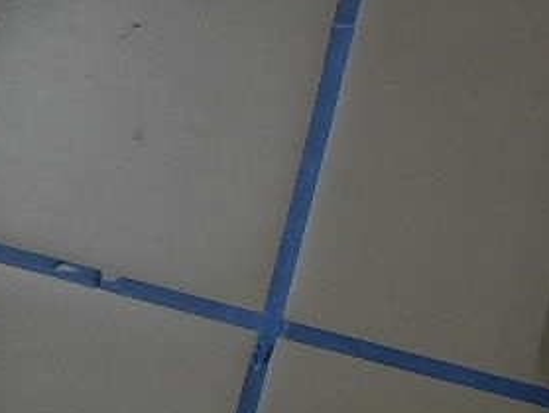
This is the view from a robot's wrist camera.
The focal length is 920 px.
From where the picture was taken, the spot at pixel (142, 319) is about 0.48 metres away.
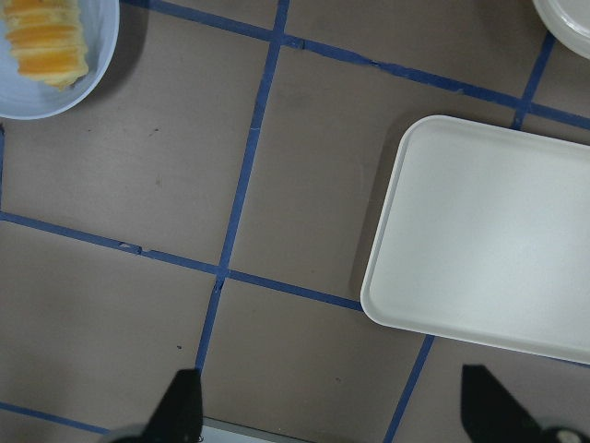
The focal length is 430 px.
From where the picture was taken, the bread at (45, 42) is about 0.36 metres away.
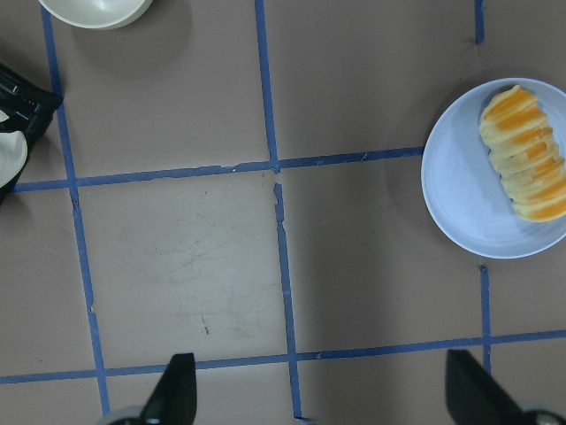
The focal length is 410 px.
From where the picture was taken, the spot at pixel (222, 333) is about 0.51 metres away.
